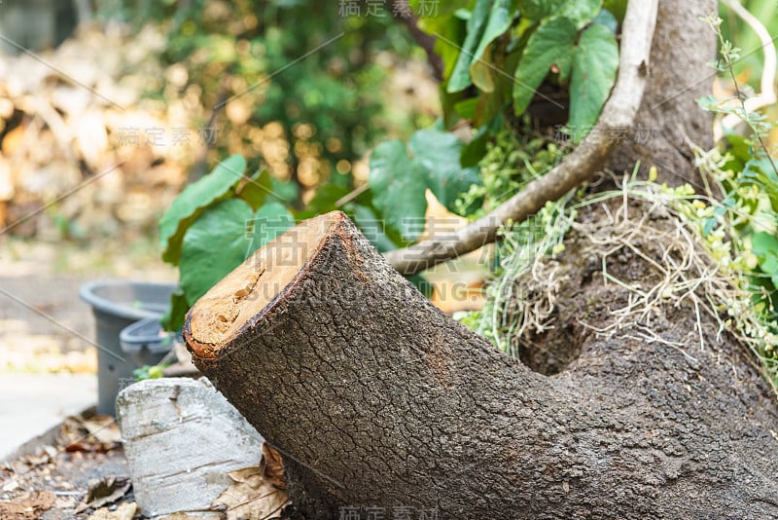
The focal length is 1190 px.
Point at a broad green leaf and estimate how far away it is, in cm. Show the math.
Location: (591, 77)
Edge pixels: (579, 137), (602, 25)
Size in the image = sqrt((602 - 579)^2 + (137 - 25)^2) = 114 px
Real size ≈ 15.4 cm
Depth = focal length * real size / size in the image = 1190 * 15.4 / 114 = 160.8 cm
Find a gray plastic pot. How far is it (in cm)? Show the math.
Location: (111, 324)
Edge pixels: (106, 413), (130, 281)
Size in the image = sqrt((130 - 106)^2 + (413 - 281)^2) = 134 px
Real size ≈ 21.9 cm
Depth = focal length * real size / size in the image = 1190 * 21.9 / 134 = 194.5 cm
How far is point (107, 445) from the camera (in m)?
1.803
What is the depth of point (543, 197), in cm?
160.0
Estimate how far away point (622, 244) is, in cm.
154.1
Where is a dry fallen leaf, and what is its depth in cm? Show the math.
Location: (90, 433)
Edge pixels: (60, 433), (121, 433)
Size in the image = 121 - 60 = 61 px
Real size ≈ 9.4 cm
Depth = focal length * real size / size in the image = 1190 * 9.4 / 61 = 183.4 cm
